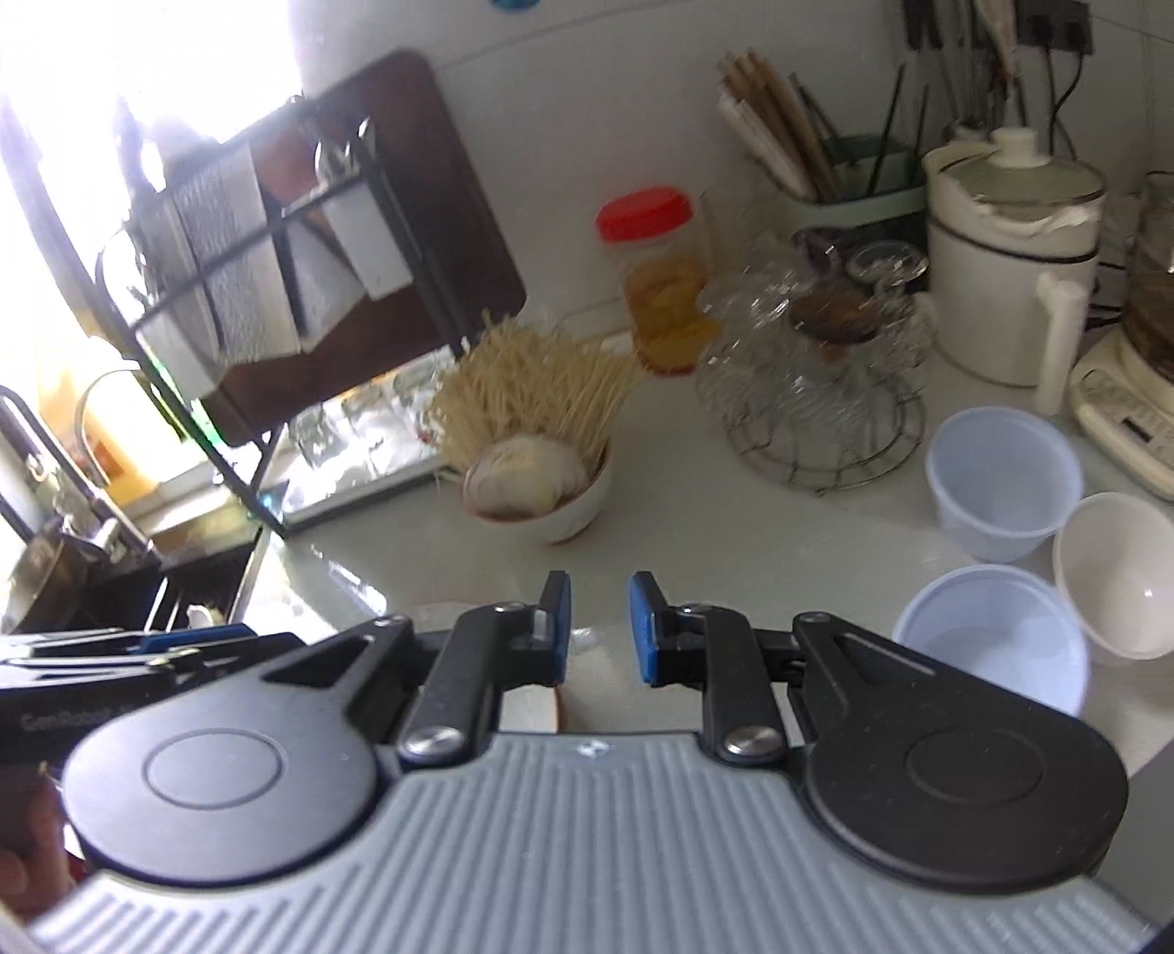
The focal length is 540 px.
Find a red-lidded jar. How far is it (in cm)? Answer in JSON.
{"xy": [646, 230], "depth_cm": 45.2}
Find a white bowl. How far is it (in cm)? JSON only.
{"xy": [996, 624], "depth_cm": 24.8}
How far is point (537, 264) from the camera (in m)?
0.551
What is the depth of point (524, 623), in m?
0.099
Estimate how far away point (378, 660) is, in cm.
7.3
